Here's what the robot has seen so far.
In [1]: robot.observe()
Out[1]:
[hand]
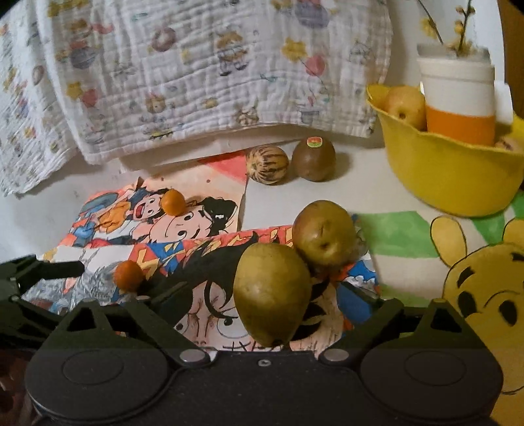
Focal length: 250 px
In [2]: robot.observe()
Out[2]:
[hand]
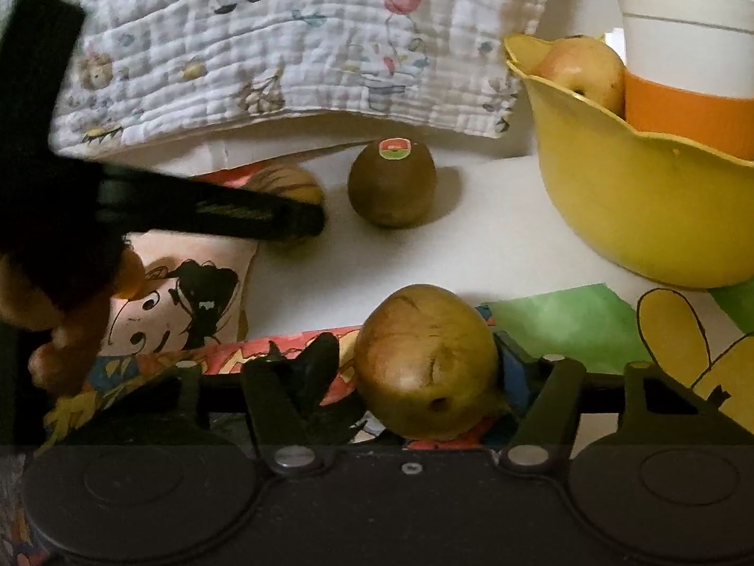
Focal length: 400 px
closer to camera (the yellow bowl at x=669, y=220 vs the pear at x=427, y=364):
the pear
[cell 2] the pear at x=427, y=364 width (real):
44 millimeters
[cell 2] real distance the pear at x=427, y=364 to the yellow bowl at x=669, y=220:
120 millimeters
